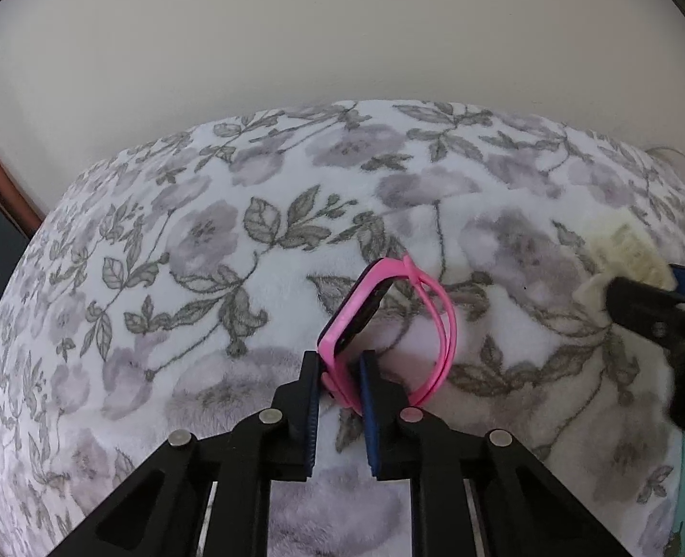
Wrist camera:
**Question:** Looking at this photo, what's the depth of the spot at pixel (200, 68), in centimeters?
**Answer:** 27.1 centimeters.

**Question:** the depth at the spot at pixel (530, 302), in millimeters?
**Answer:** 126 millimeters.

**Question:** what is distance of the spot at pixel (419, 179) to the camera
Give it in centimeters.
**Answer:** 18.4 centimeters.

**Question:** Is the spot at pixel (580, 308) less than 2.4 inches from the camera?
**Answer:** No.

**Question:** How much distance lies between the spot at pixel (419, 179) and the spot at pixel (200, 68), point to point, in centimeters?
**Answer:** 31.7 centimeters.

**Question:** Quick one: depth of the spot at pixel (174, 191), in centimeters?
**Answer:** 23.7 centimeters.

